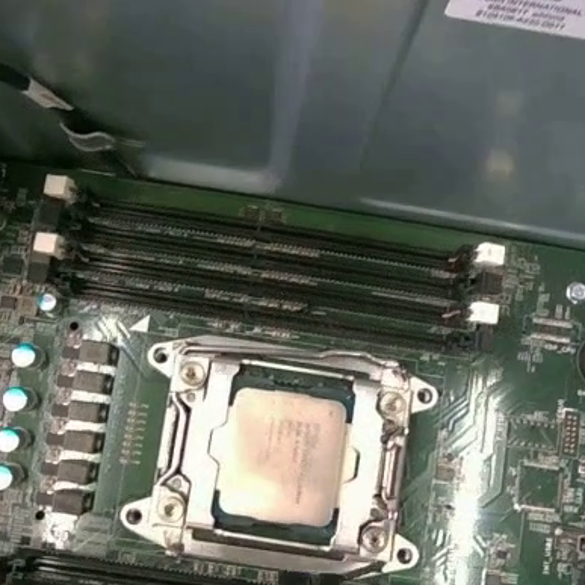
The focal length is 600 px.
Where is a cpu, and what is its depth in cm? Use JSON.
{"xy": [283, 455], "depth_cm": 20.1}
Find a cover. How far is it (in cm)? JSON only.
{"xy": [384, 461], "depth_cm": 20.4}
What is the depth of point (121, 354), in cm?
21.0
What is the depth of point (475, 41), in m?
0.12
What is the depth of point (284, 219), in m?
0.22
